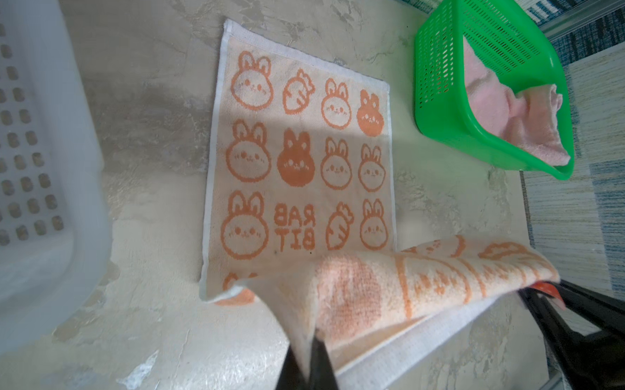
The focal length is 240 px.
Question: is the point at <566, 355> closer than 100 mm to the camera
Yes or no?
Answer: no

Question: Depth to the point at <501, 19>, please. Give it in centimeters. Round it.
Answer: The point at <501, 19> sits about 41 cm away.

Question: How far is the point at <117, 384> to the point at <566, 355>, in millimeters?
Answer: About 347 mm apart.

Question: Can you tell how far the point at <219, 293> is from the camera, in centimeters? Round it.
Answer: 23 cm from the camera.

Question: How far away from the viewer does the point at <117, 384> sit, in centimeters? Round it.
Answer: Its depth is about 19 cm.

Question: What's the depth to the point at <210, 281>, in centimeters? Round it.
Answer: About 23 cm from the camera.

